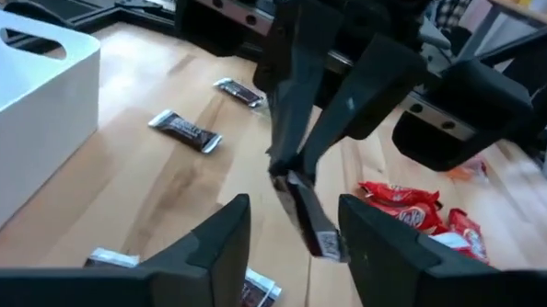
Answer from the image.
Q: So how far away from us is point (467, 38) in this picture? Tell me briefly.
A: 3447 mm.
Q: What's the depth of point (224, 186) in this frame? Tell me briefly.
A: 272 mm, roughly.
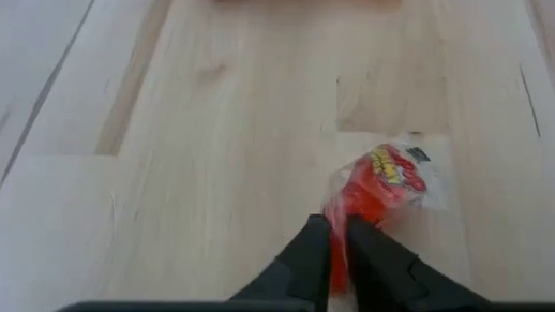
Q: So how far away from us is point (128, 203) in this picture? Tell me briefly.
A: 132 mm.
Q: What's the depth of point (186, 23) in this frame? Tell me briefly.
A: 179 mm, roughly.
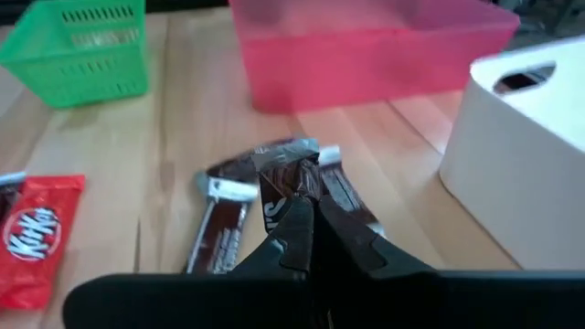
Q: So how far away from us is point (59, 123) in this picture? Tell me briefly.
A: 264 mm.
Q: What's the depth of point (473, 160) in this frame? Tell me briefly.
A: 178 mm, roughly.
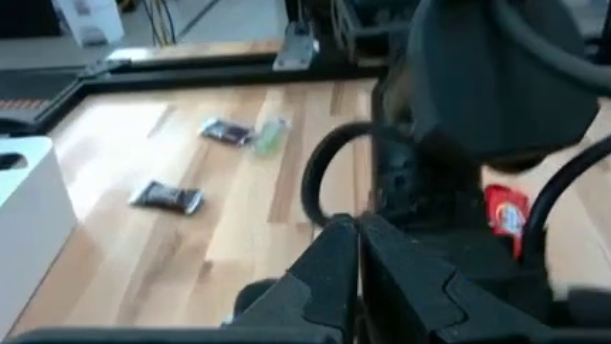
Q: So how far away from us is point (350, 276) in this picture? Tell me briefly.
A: 74 mm.
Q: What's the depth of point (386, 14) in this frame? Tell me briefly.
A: 222 mm, roughly.
